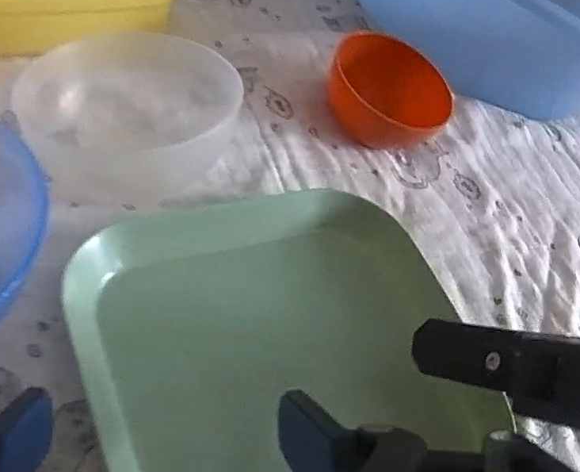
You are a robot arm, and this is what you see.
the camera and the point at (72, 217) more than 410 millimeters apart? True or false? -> False.
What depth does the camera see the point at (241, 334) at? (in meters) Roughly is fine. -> About 0.21 meters from the camera.
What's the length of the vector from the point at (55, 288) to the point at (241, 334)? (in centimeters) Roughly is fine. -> They're about 7 centimeters apart.
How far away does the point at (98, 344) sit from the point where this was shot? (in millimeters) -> Maybe 190 millimeters.
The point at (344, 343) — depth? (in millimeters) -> Estimated at 218 millimeters.
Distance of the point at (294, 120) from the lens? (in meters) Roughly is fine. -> Maybe 0.29 meters.
